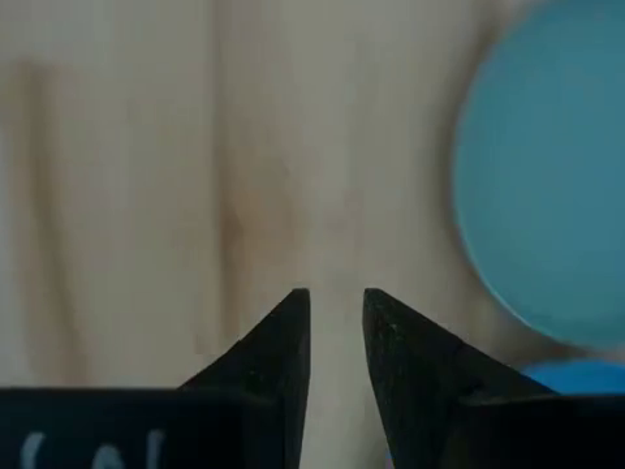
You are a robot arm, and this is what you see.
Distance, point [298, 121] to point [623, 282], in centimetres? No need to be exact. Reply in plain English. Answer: The distance separating point [298, 121] and point [623, 282] is roughly 22 centimetres.
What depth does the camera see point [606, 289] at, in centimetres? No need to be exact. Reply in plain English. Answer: Relative to the camera, point [606, 289] sits at a depth of 25 centimetres.
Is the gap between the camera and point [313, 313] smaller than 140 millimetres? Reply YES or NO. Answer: NO
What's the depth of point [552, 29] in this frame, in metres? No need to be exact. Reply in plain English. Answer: From the lens, point [552, 29] is about 0.22 metres away.
